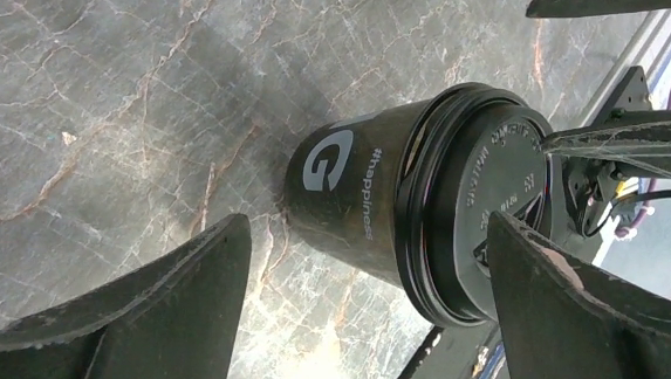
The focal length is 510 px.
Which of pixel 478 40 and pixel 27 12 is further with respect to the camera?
pixel 478 40

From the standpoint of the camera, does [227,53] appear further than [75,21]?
Yes

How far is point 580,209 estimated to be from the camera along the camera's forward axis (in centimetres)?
42.1

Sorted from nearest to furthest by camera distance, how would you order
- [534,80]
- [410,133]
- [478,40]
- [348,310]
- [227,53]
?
[410,133] → [227,53] → [348,310] → [478,40] → [534,80]

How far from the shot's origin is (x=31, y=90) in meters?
0.180

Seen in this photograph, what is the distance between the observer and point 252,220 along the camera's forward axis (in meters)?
0.237

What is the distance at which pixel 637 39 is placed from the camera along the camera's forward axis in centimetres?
50.8

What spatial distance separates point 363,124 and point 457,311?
81mm

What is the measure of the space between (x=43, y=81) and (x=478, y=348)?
0.996ft

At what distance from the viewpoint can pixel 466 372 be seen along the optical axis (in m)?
0.346

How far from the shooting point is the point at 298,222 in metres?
0.238

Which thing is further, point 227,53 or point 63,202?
point 227,53

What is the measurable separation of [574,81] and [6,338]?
1.480ft

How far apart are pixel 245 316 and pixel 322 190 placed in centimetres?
7.4

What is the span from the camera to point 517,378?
0.386 ft

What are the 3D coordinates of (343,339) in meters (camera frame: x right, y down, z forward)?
(0.005, 0.080, 0.276)

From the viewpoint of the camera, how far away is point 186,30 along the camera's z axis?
0.212m

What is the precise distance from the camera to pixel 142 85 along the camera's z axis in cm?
20.3

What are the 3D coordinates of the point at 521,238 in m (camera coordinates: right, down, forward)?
(0.044, 0.011, 0.116)

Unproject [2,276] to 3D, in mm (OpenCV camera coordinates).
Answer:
(-112, 29, 180)

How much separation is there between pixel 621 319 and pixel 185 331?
0.076 meters

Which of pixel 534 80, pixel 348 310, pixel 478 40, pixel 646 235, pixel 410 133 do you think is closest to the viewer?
pixel 410 133

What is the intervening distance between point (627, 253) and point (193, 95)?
0.479 m
